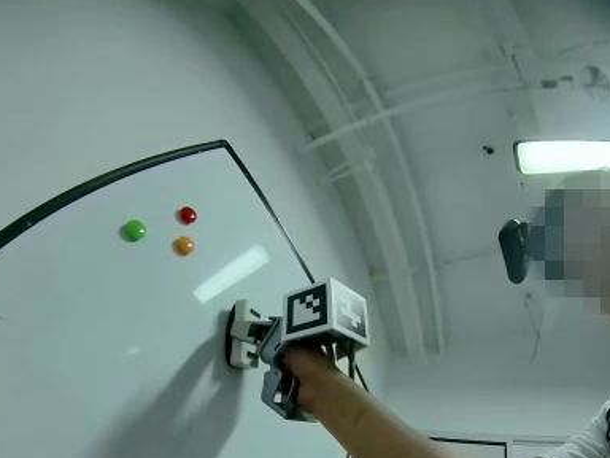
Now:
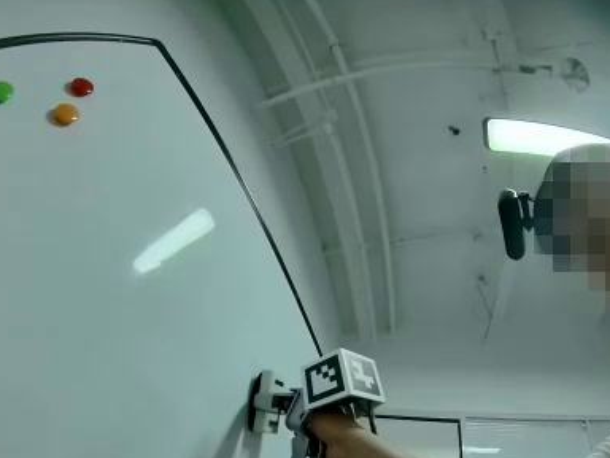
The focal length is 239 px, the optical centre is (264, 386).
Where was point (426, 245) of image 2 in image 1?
[470, 266]
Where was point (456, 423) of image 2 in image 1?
[503, 446]
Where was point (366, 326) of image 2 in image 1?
[414, 347]
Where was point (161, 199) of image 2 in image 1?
[252, 299]
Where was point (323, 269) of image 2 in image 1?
[370, 294]
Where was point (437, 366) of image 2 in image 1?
[485, 387]
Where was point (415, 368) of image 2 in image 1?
[463, 389]
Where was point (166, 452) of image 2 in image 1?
out of view
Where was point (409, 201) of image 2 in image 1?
[450, 224]
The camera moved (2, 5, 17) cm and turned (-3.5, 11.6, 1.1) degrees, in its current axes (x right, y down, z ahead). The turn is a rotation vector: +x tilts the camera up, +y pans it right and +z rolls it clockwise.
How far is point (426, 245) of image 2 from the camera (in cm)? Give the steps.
Same point in image 1: (470, 266)
Lens distortion: too large to triangulate
Depth: about 179.3 cm
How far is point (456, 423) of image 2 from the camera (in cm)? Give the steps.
Same point in image 1: (503, 446)
Lens distortion: too large to triangulate
Depth: about 197.5 cm
